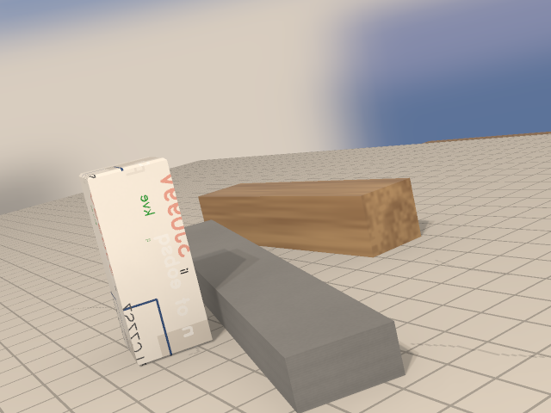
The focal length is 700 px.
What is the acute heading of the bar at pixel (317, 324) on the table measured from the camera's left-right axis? Approximately 73°.
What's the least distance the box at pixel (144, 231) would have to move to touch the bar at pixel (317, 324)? Approximately 0.6 cm.
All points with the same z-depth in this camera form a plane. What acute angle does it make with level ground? Approximately 81°.
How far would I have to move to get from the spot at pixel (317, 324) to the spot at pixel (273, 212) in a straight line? Approximately 14.5 cm.
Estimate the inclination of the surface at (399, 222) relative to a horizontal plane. Approximately 90°.
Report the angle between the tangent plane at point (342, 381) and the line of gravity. Approximately 0°.
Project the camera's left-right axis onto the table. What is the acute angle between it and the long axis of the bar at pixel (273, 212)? Approximately 54°.
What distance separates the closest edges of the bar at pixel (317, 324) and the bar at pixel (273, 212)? Approximately 0.4 cm.
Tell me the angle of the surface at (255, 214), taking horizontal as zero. Approximately 90°.
